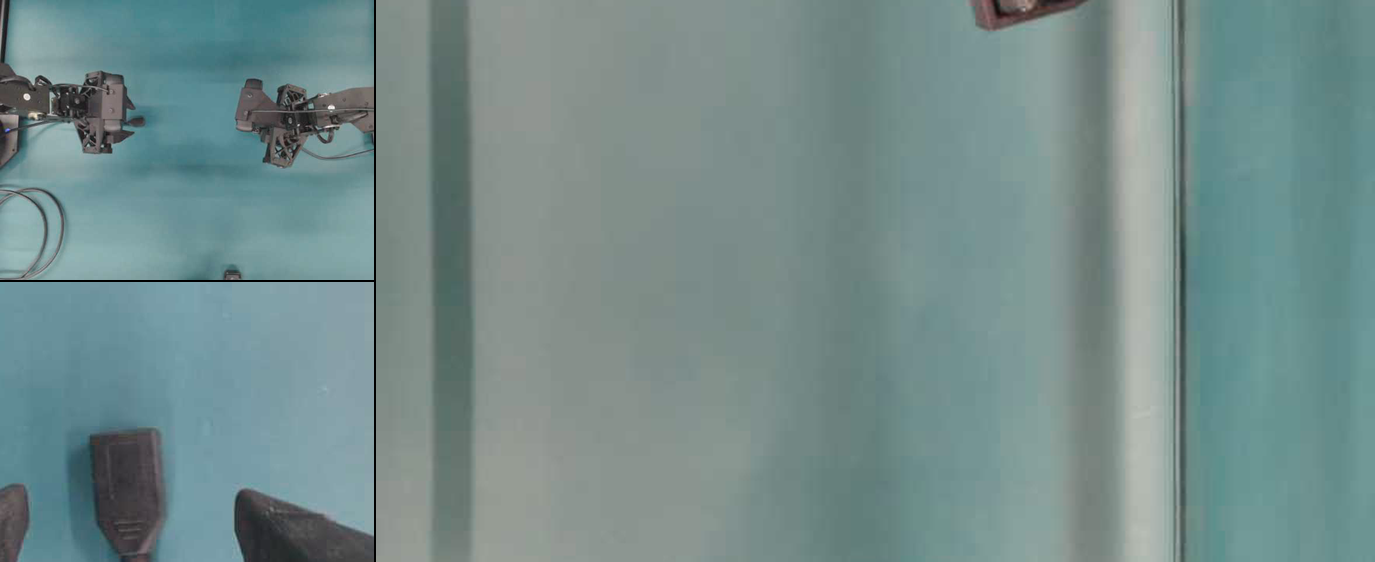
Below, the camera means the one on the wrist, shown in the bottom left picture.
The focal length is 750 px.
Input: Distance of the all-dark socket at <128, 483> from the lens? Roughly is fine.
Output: 7 inches
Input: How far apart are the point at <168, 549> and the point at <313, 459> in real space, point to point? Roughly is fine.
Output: 2 inches
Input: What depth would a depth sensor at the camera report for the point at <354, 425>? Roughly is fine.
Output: 8 inches
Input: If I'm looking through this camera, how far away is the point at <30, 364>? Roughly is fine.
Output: 8 inches
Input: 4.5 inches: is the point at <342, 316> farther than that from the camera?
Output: yes
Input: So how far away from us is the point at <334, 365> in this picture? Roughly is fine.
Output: 8 inches
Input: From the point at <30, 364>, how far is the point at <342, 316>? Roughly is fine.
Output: 3 inches
